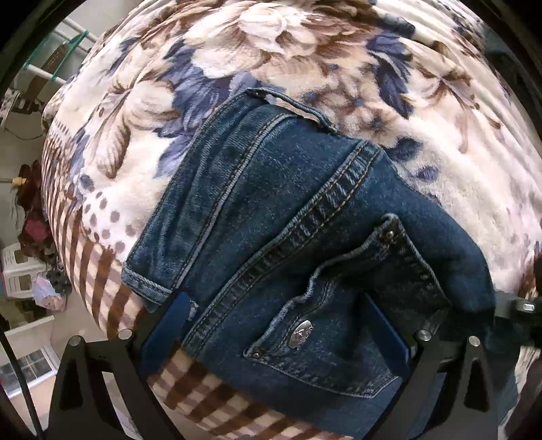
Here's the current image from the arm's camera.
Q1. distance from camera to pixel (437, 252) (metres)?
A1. approximately 0.081 meters

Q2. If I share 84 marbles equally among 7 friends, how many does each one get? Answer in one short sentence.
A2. Each friend gets 12 marbles.

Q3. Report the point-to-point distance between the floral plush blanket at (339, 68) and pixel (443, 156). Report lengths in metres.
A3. approximately 0.104 meters

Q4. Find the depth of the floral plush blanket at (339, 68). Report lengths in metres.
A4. approximately 0.115 meters

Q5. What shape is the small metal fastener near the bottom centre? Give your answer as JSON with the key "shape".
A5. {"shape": "round"}

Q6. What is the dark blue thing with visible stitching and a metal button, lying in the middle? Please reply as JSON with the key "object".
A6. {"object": "folded denim garment"}

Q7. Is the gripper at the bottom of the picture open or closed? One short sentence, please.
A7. The gripper is open, with its two fingers spread apart.

